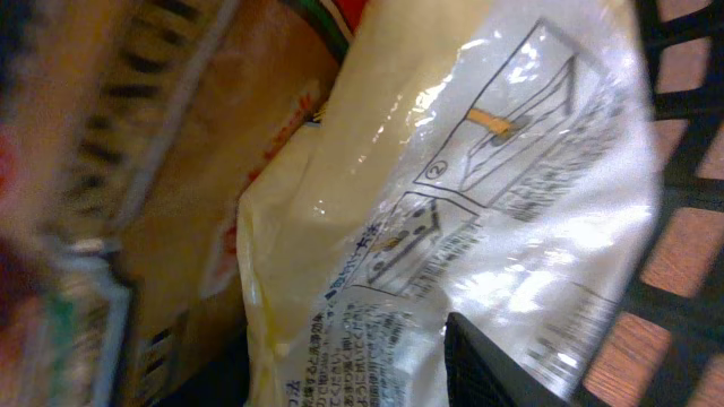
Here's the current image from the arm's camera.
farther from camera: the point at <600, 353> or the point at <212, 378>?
the point at <600, 353>
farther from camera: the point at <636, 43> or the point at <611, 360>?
the point at <636, 43>
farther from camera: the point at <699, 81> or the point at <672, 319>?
the point at <699, 81>
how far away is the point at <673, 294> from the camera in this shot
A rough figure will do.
106 millimeters
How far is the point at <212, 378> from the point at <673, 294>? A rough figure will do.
124 millimeters
